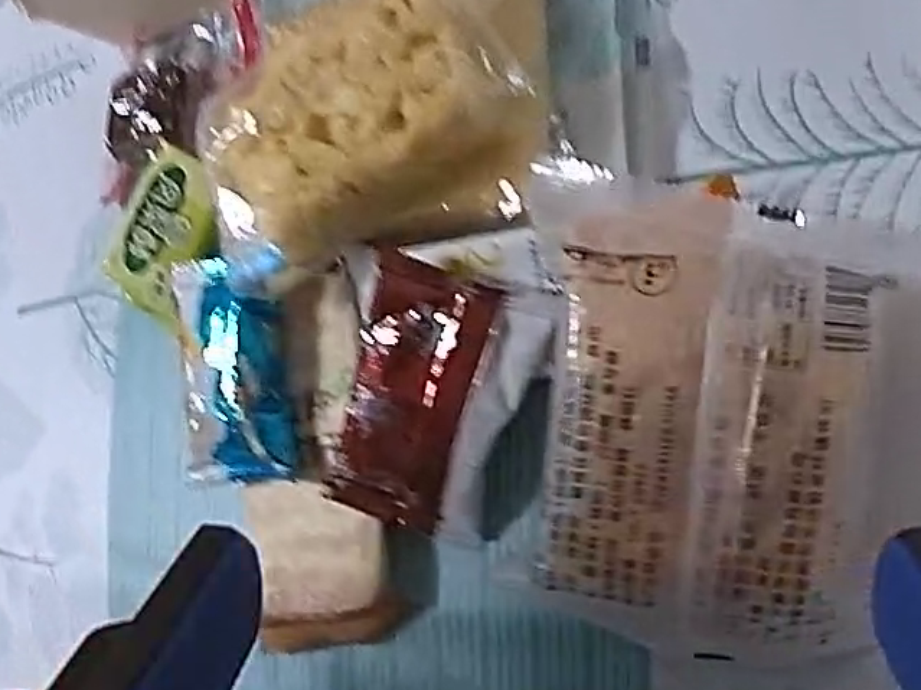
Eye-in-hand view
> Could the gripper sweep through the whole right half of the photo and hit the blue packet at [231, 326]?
No.
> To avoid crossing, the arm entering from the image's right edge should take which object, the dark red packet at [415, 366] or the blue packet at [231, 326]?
The dark red packet.
